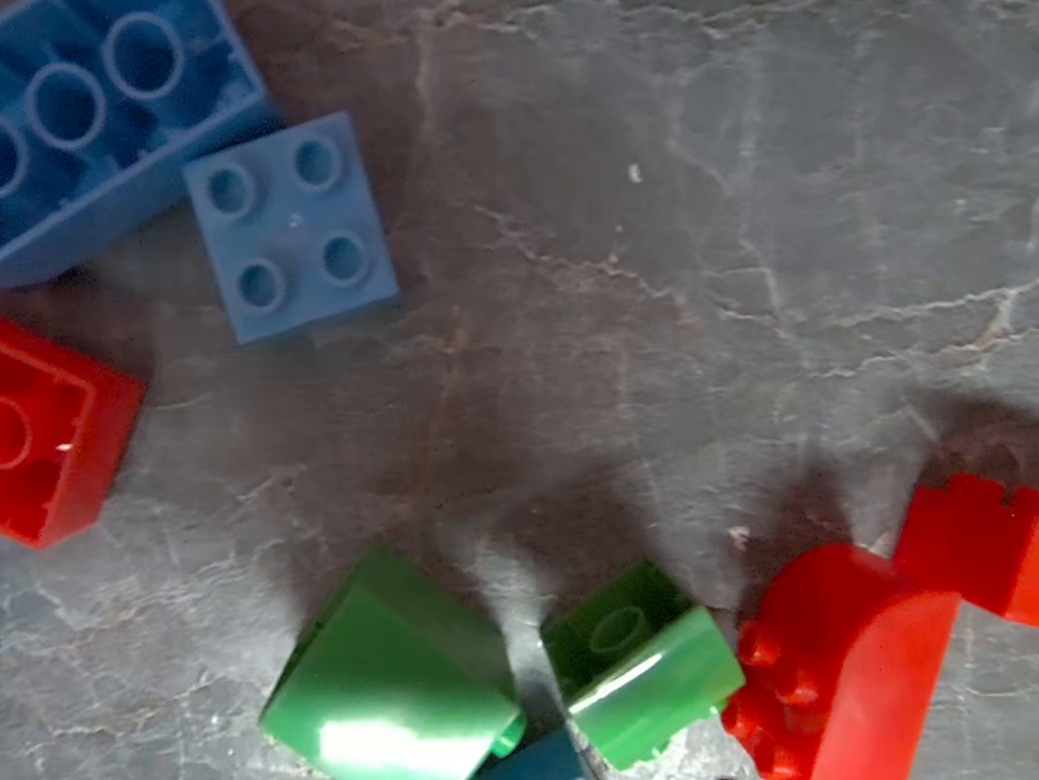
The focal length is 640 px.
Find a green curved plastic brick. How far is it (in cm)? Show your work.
Position in the image: (397, 691)
Endpoints: (311, 628), (487, 759)
Apparent size = √((487 − 311)² + (759 − 628)²) = 219 px
Actual size ≈ 4.0 cm
Distance from the camera = focal length × actual size / apparent size = 640 × 4.0 / 219 = 11.7 cm
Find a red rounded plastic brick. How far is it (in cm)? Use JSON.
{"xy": [845, 681], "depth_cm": 12.0}
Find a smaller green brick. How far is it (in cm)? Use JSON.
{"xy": [649, 671], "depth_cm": 12.0}
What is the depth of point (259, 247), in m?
0.117
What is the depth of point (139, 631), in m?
0.147
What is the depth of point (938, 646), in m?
0.120
